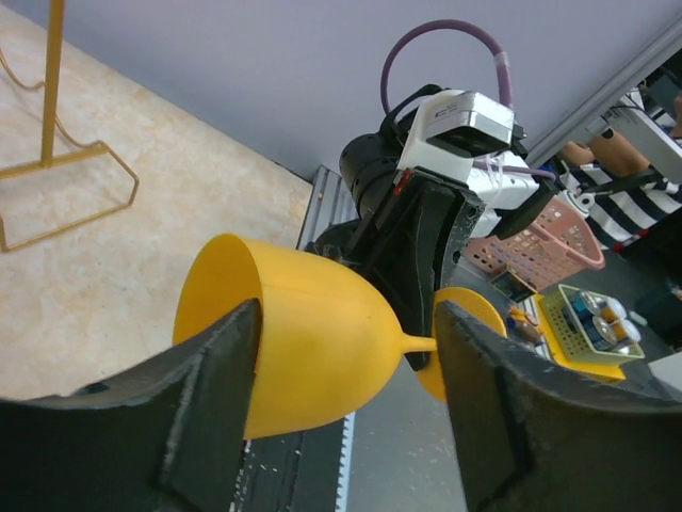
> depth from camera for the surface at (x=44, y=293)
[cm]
41.4 cm
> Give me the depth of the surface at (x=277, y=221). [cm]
66.7 cm
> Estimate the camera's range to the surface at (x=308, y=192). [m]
0.754 m
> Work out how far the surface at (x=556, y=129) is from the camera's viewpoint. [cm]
71.2 cm
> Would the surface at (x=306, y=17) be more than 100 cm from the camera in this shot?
Nope
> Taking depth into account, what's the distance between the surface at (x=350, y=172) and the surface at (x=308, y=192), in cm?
39.6 cm
